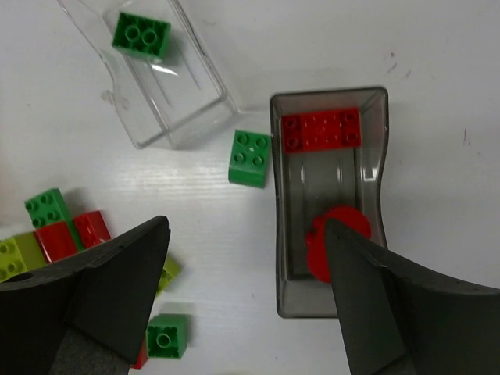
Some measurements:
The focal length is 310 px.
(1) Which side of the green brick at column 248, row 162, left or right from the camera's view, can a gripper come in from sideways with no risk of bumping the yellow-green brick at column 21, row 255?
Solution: right
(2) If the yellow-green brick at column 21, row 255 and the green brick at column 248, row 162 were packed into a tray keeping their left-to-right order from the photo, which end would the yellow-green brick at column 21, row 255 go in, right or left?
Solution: left
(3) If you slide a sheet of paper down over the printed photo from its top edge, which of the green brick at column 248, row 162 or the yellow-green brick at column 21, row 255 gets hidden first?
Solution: the green brick
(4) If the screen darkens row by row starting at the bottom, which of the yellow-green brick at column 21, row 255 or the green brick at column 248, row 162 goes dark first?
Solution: the yellow-green brick
